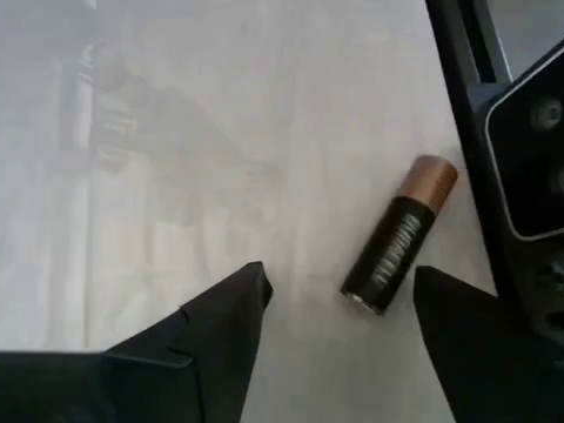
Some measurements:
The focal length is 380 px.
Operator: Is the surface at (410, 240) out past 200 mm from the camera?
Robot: nope
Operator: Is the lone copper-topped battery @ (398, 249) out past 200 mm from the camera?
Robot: nope
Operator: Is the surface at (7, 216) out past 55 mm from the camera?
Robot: yep
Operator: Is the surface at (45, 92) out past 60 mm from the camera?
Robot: yep
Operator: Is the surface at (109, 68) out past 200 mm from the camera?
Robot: nope
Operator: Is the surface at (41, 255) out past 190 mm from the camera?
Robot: nope
